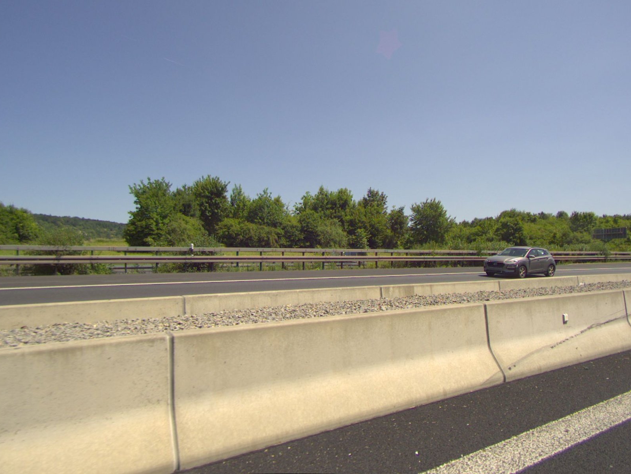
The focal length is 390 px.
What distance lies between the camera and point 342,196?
177 ft

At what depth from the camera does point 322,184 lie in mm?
54069

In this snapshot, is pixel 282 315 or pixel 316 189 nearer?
pixel 282 315

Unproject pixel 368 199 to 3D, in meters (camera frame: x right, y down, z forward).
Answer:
(7.46, -5.21, 56.11)

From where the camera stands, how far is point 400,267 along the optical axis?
22.9 m

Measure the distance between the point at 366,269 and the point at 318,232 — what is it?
88.2ft

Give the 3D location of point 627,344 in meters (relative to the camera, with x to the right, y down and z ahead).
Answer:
(4.60, 1.53, 5.99)

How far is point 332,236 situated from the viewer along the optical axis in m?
47.4

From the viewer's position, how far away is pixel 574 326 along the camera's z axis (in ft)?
18.3

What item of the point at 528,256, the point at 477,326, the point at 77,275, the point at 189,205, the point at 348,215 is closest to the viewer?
the point at 477,326

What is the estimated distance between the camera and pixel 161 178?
134ft

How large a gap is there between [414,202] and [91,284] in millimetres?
53012

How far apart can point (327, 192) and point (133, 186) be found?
24535 mm

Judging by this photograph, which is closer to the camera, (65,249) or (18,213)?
(65,249)

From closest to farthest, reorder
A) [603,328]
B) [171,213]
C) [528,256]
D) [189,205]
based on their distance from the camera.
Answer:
[603,328]
[528,256]
[171,213]
[189,205]

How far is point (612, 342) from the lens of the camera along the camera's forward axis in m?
5.88

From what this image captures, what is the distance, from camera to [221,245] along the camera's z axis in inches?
761

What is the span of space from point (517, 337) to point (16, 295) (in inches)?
433

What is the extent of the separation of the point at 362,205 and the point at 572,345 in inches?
2072

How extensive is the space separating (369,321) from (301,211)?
145 ft

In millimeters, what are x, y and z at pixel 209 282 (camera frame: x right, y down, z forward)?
(-3577, 1477, 12910)

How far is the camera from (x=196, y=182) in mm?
51306

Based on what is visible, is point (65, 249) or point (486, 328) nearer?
point (486, 328)
